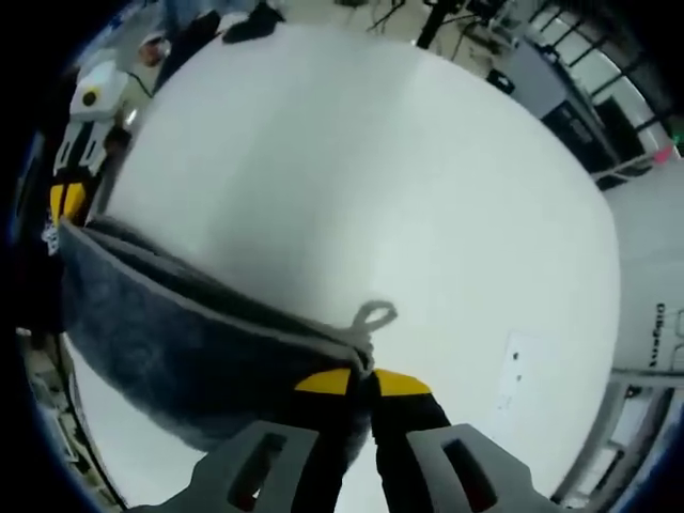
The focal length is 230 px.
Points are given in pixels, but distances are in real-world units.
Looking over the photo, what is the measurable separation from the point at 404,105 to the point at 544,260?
0.274 m

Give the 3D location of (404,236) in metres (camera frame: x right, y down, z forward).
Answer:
(0.042, -0.026, 0.196)

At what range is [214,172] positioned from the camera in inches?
6.77

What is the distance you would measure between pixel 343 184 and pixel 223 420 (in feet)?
0.775

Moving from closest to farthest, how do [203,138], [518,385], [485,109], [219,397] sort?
[219,397], [203,138], [518,385], [485,109]

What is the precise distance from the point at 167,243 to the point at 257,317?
0.388ft

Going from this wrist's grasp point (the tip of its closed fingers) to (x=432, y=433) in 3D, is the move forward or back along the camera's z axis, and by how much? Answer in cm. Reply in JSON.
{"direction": "back", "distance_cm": 7.2}

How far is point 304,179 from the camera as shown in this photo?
0.186m

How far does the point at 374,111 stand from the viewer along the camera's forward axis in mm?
211

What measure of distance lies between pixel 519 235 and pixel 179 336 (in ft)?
1.225

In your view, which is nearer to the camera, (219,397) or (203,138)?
(219,397)

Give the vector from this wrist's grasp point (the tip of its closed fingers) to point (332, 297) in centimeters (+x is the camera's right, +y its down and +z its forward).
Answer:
(-3.0, -3.1, 5.1)

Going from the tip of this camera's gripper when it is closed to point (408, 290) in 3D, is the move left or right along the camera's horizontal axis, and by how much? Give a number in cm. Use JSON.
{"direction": "right", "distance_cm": 3.4}

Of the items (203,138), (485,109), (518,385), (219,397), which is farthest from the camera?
(485,109)

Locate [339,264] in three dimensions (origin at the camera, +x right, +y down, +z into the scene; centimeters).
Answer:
(-1.4, -0.2, 18.3)

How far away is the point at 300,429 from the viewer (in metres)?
0.057

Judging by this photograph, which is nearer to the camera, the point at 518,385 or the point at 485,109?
the point at 518,385

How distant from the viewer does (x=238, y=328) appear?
0.486 ft

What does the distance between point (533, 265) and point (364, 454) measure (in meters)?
0.292

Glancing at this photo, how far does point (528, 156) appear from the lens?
0.259 m

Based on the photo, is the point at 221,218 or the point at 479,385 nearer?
the point at 221,218

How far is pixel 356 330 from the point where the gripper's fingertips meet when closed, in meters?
0.052

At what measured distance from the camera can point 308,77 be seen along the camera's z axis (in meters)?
0.204

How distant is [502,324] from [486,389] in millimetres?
75

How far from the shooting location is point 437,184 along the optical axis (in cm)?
21.1

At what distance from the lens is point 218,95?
0.181 meters

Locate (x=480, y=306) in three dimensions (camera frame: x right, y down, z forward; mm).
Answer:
(125, 40, 202)
